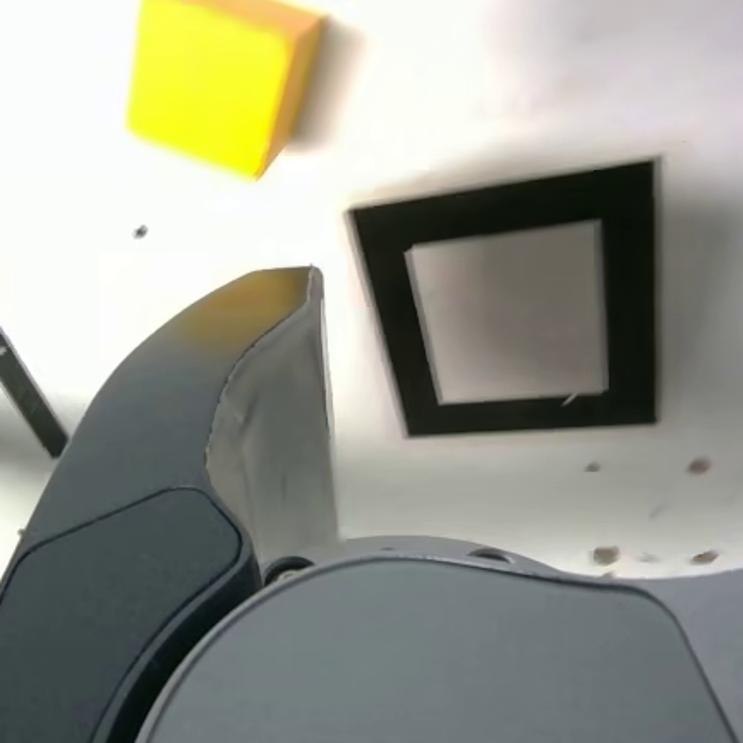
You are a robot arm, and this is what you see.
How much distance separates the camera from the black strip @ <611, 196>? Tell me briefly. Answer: Roughly 0.207 m from the viewpoint.
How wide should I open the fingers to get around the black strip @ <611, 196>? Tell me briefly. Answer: 0.095 m
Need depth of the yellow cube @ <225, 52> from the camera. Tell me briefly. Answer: About 0.168 m.
